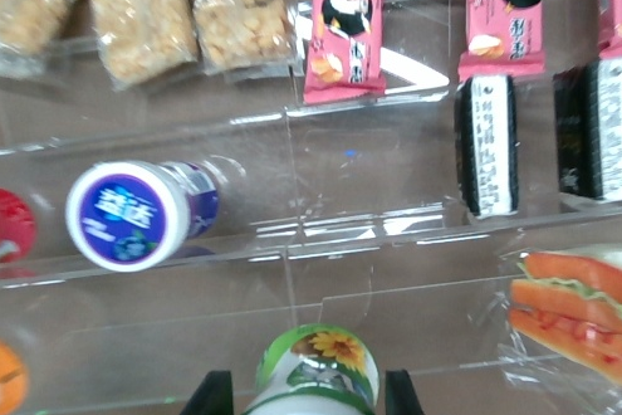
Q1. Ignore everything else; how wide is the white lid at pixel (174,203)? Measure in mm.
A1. roughly 60 mm

